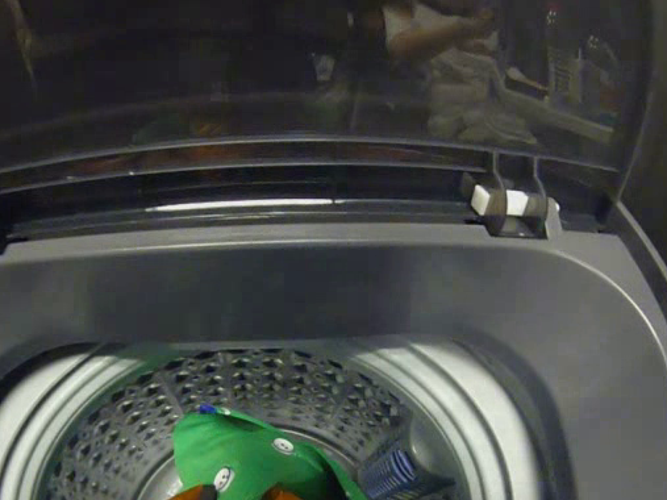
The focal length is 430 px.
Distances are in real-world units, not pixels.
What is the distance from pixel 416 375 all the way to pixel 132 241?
15.2 cm

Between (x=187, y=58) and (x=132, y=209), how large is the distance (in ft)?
0.243

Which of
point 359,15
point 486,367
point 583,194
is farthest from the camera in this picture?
point 486,367

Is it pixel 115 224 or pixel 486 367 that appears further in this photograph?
pixel 486 367

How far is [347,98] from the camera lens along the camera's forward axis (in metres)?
0.150

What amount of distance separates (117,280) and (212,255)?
0.040 metres

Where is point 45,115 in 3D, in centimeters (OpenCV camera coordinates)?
(-10.3, -6.5, 13.0)

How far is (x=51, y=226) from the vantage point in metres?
0.153

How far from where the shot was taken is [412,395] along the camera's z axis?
20.6 cm

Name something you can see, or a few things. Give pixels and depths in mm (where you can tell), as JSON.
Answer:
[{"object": "lid", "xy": [221, 13], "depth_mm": 122}, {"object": "green garment", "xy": [254, 461]}, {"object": "white inner ring", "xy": [12, 487]}, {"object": "perforated steel drum", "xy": [115, 461]}, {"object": "washing machine", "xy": [247, 291], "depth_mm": 159}]

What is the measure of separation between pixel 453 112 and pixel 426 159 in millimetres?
25

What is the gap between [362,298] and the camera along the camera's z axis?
6.67 inches

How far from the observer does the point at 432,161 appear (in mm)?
169

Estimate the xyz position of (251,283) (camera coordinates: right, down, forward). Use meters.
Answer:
(-0.030, 0.014, 0.157)

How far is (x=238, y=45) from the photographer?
131mm

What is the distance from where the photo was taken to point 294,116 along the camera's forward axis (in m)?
0.152

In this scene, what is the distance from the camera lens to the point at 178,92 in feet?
0.454

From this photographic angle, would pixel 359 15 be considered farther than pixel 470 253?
No
